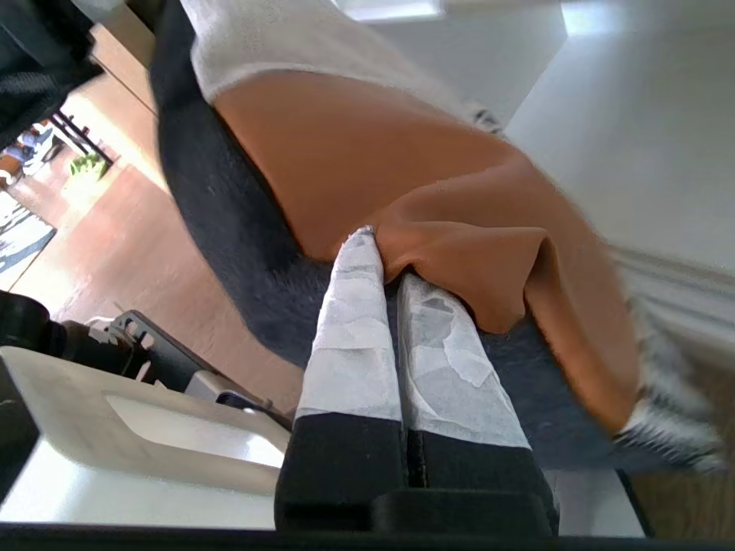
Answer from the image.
<question>Which is farther out, the point at (91,223) or the point at (550,154)?</question>
<answer>point at (91,223)</answer>
<question>Compute the norm of the vector from the point at (11,75) to the point at (218,354). Give it in mm. A rough figure will do.</question>
<answer>949</answer>
<question>What's the depth of the point at (11,75) in this frame in mm? A rough figure will do.</question>
<answer>307</answer>
<question>Does the point at (573,27) appear closer to the camera than the point at (214,62) in this picture? Reply YES or NO.</question>
<answer>NO</answer>
<question>If you stretched a string from the point at (706,42) straight to the point at (91,223), how long would it be in mm? A rough figure will do.</question>
<answer>2085</answer>
<question>what is distance of the point at (218,354) to the camera
Give it in mm. A rough figure will do.</question>
<answer>1189</answer>
